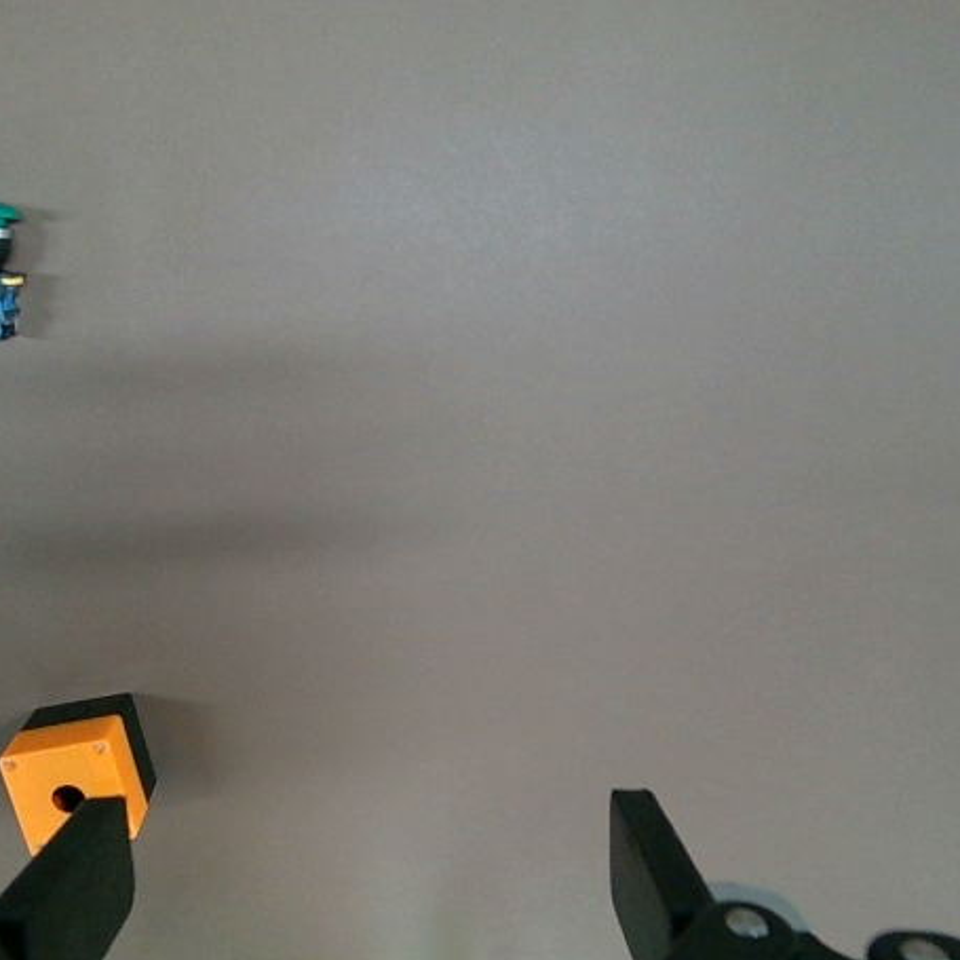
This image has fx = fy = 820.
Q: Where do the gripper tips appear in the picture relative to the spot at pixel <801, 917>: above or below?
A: The gripper tips appear above the spot at pixel <801, 917> in the picture.
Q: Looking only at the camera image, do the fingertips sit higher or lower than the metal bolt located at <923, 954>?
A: The fingertips are higher in the camera image.
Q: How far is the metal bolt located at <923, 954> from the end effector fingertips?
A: Something like 0.098 m.
